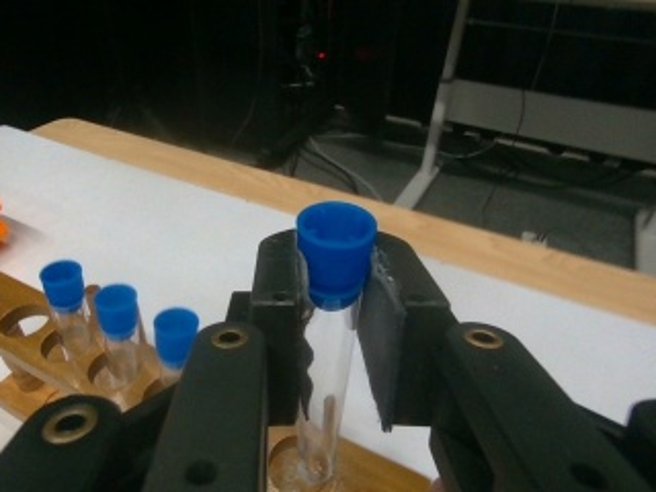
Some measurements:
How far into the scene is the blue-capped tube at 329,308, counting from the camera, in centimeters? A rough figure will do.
Maybe 8 centimeters.

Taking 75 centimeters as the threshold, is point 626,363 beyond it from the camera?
nope

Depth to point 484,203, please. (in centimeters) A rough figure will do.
Around 171 centimeters.

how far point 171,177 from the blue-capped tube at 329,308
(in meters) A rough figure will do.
Roughly 0.49 meters in a straight line.

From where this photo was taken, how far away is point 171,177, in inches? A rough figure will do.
Roughly 21 inches from the viewpoint.

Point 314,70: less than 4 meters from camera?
yep

